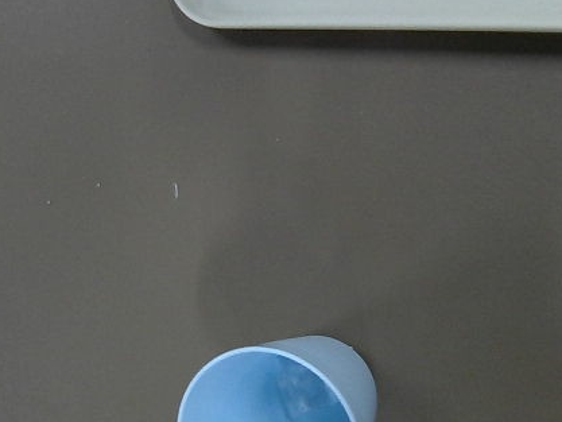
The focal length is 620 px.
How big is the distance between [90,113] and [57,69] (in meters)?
0.038

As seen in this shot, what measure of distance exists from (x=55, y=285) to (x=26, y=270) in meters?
0.024

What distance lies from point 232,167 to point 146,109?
0.064 m

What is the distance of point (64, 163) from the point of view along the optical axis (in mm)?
373

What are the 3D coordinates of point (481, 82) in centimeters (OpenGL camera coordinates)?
(9.2, 5.9, -29.4)

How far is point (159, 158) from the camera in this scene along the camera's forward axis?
13.81 inches

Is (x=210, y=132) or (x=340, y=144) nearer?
(x=340, y=144)

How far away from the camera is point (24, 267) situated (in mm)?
383

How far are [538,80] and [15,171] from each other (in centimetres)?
30.1

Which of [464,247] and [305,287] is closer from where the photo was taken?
[464,247]

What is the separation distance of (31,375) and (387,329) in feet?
0.741

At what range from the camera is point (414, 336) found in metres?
0.303

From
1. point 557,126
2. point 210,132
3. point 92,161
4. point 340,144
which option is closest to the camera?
point 557,126

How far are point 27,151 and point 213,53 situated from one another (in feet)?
0.452

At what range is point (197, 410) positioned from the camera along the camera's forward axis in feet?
0.850

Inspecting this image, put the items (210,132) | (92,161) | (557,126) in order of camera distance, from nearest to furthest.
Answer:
(557,126) < (210,132) < (92,161)

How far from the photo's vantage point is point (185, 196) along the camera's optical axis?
13.58 inches

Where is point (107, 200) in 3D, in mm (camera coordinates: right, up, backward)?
(-103, 6, -363)

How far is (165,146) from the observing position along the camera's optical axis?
1.146ft

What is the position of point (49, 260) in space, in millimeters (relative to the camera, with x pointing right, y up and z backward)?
(-143, -31, -377)

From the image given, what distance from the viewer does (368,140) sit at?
1.021 feet

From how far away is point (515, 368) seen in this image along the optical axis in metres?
0.288

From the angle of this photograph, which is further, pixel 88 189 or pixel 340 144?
pixel 88 189
